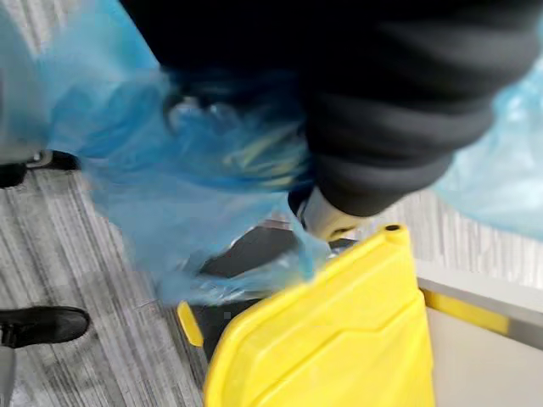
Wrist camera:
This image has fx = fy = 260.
Give me the depth of the spot at pixel 338,122.
About 58 mm
Which object lies further away from the lens, the spot at pixel 90,331 or the spot at pixel 356,158?
The spot at pixel 90,331
Give me the depth of the spot at pixel 469,90.
About 44 mm
I'd like the distance from the camera to the spot at pixel 517,329.
About 311 mm
As seen in the photo, which lies farther from the camera: the spot at pixel 38,336 or the spot at pixel 394,370?
The spot at pixel 38,336
Quick check: how far is the spot at pixel 356,158 from the spot at pixel 469,90?
About 24 mm
